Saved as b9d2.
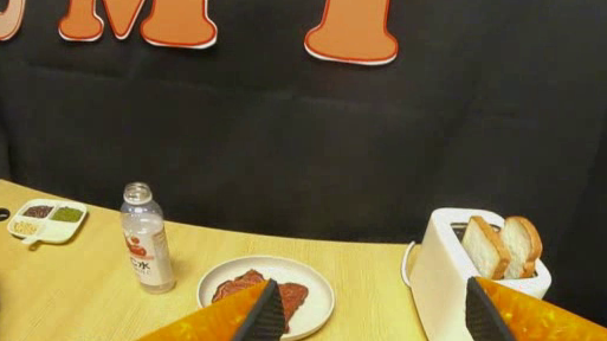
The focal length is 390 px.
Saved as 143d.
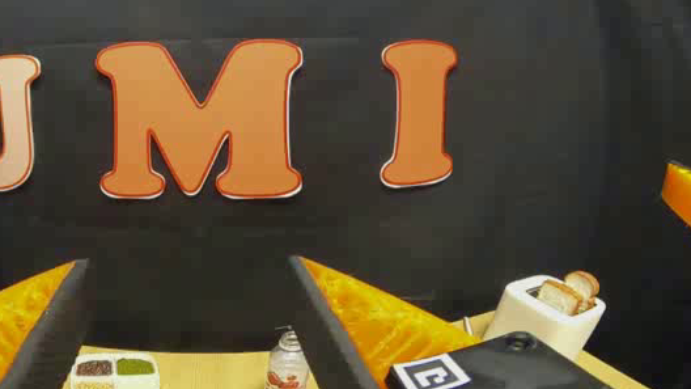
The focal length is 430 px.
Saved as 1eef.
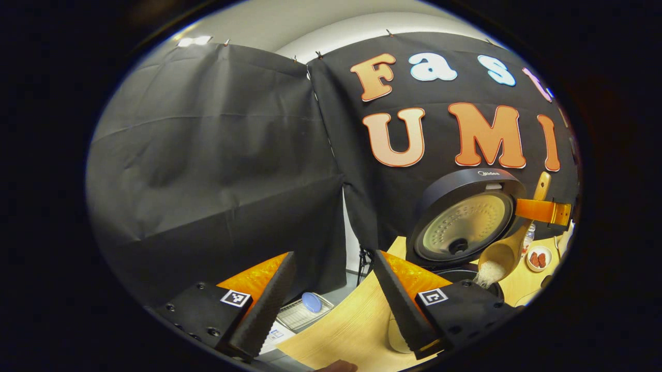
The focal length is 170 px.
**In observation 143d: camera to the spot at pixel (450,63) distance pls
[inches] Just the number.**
29.2

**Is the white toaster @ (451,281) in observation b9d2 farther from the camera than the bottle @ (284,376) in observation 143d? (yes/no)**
no

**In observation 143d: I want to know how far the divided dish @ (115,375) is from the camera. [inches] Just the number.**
24.8

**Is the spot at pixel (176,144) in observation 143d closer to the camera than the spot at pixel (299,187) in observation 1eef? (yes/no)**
yes

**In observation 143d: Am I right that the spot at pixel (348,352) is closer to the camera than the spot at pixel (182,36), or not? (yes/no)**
yes

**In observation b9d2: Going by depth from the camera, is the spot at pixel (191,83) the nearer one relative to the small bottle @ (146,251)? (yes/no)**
no

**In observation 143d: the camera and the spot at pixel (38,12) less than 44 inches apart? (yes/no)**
yes

